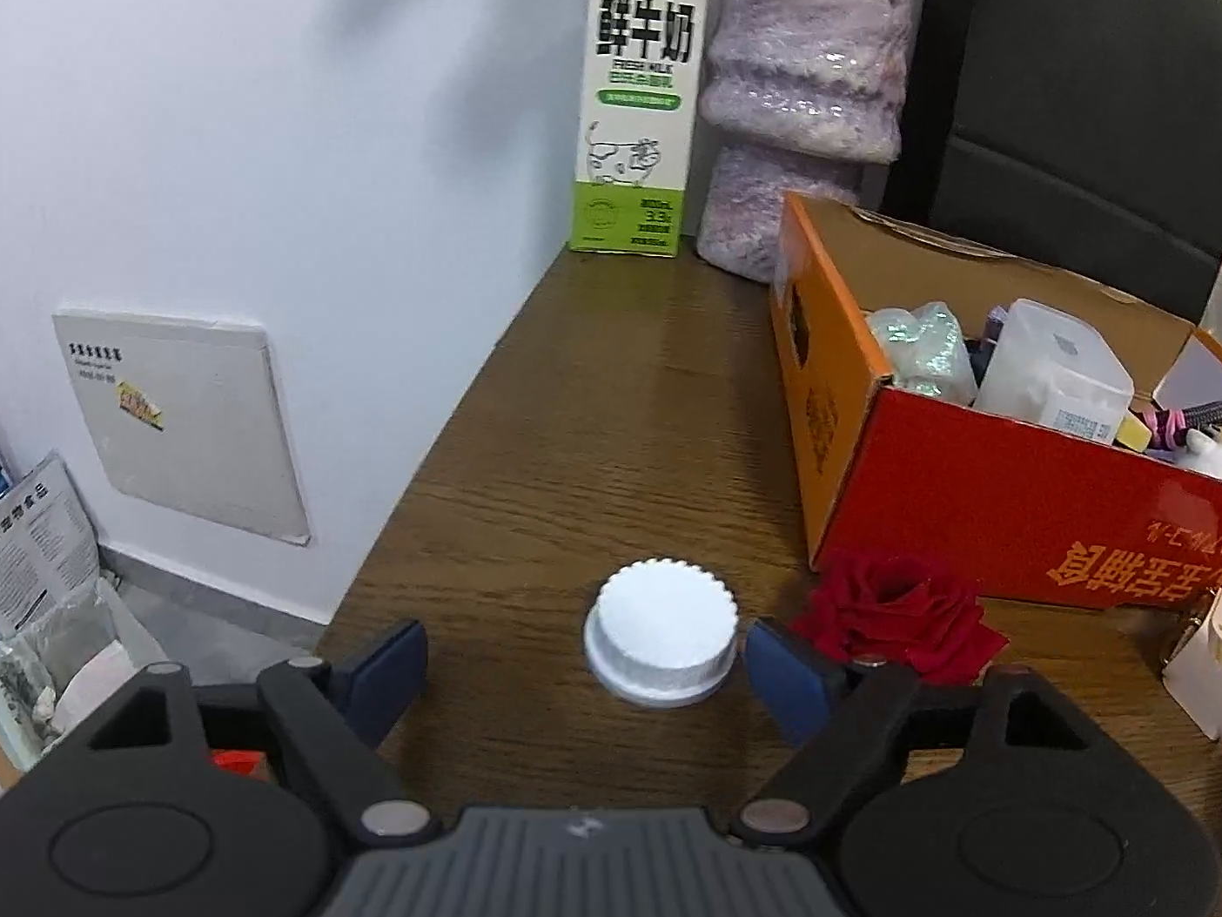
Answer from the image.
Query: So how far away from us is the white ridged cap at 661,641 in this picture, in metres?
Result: Approximately 0.16 metres.
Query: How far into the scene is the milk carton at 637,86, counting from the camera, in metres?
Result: The camera is 0.35 metres from the milk carton at 637,86.
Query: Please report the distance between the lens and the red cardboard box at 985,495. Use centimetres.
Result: It's 17 centimetres away.
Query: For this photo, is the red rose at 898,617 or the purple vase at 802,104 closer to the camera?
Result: The red rose, it seems.
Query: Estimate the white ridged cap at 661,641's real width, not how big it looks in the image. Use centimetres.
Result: Just about 4 centimetres.
